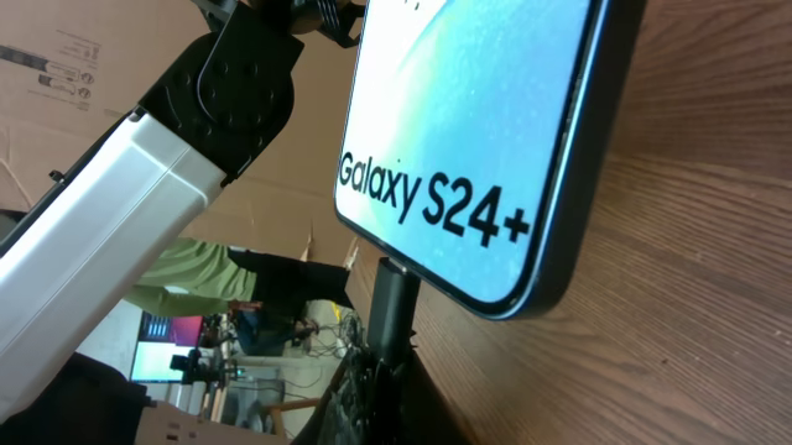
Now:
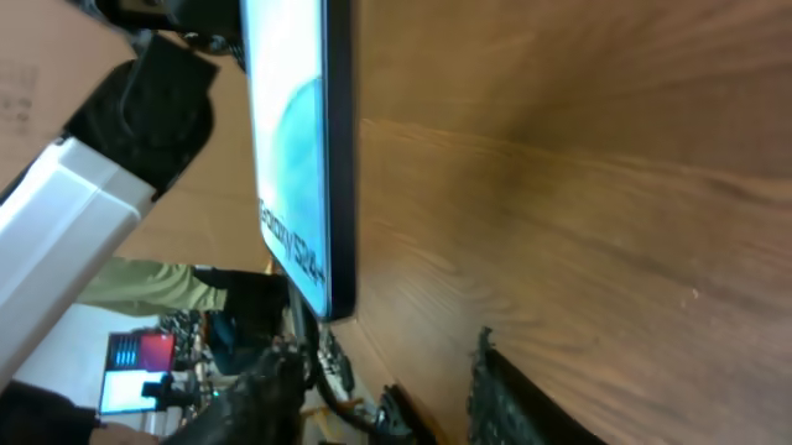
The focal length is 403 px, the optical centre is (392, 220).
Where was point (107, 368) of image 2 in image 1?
[139, 338]
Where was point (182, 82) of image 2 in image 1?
[264, 60]
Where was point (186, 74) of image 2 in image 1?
[269, 50]
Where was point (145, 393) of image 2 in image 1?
[173, 365]
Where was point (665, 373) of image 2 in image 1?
[749, 407]
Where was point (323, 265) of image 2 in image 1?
moved
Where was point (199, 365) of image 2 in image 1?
[225, 343]
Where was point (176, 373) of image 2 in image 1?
[203, 349]
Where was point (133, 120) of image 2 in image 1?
[212, 97]
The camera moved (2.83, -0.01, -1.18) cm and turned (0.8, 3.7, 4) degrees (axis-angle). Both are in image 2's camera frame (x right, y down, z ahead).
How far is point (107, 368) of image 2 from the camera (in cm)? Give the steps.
Match in image 1: (139, 338)
Lens distortion: small
Corrected for the turn = (139, 338) rotated by (-0.8, -3.7, -4) degrees = (110, 369)
Shift in x = 110 - 107 = 3 px, too small to triangulate
Depth ≈ 215.3 cm
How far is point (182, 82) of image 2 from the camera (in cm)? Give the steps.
Match in image 1: (264, 60)
Lens distortion: small
Corrected for the turn = (264, 60) rotated by (-0.8, -3.7, -4) degrees = (225, 73)
Shift in x = 225 - 182 = 43 px
Pixels from centre = 225 - 392 = -167 px
Depth = (focal length × move right - pixels from centre × move ahead) / shift = (403 × 2.83 - (-167) × (-1.18)) / 43 = (1140.49 - 197.06) / 43 = 943.43 / 43 = 21.9 cm
